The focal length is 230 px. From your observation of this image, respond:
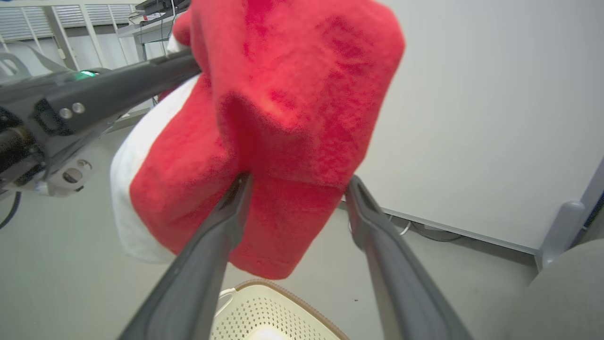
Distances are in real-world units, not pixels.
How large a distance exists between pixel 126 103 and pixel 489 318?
0.789 metres

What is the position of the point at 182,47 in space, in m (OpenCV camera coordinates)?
(-0.065, -0.067, 0.127)

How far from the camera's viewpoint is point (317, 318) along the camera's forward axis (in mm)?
417

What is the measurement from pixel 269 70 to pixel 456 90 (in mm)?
599

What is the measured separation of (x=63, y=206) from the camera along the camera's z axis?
982mm

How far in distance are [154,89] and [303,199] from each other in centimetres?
10.1

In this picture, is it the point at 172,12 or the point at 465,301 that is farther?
the point at 172,12

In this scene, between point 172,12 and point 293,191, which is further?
point 172,12

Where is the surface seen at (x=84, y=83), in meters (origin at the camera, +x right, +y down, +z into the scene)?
(-0.106, -0.042, 0.109)

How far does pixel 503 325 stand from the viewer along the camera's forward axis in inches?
20.02

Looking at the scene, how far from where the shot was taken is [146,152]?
104mm

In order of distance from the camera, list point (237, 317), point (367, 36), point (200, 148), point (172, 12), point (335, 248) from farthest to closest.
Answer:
point (172, 12)
point (335, 248)
point (237, 317)
point (200, 148)
point (367, 36)

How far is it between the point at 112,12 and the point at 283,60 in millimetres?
2800

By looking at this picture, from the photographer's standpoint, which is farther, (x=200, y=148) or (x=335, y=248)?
(x=335, y=248)

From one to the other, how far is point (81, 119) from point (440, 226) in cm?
82.2

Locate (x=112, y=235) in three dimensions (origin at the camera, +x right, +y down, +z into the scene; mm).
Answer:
(-740, 266, 893)

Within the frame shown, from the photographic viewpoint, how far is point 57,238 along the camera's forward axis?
0.851 meters

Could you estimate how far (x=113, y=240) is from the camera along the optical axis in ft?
2.833

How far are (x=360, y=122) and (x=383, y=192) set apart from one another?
724mm

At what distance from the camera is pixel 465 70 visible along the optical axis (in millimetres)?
501

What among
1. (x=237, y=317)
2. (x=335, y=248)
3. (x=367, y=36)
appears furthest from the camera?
(x=335, y=248)

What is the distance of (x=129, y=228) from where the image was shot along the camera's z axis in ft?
0.378

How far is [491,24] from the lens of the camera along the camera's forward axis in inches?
17.41
